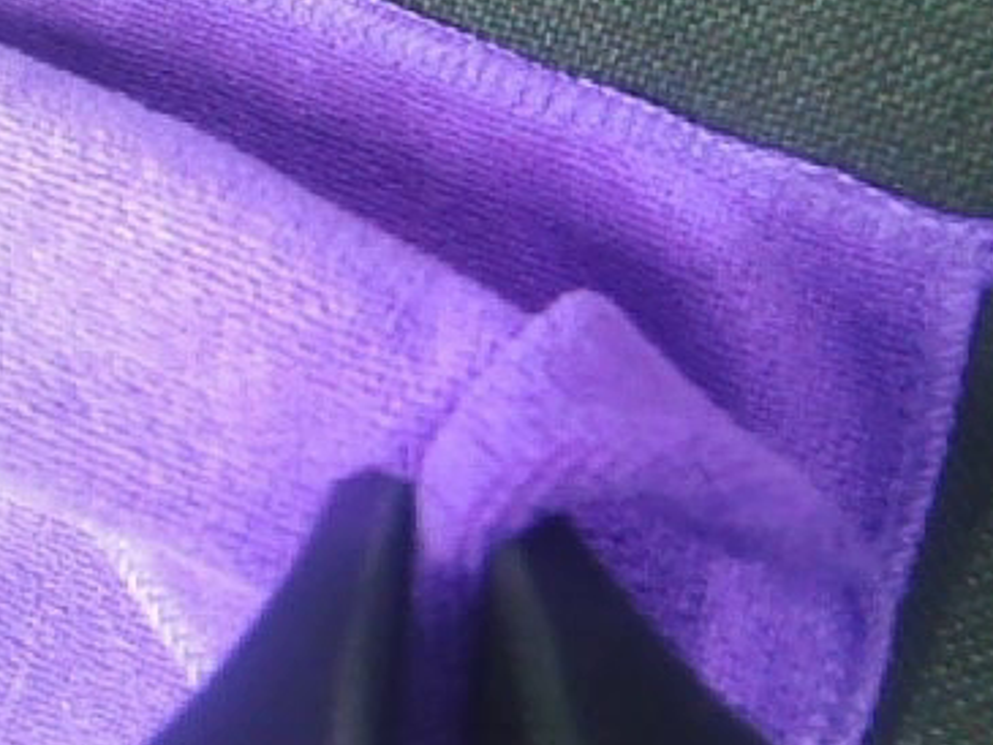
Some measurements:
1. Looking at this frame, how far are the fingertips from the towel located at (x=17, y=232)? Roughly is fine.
60 mm
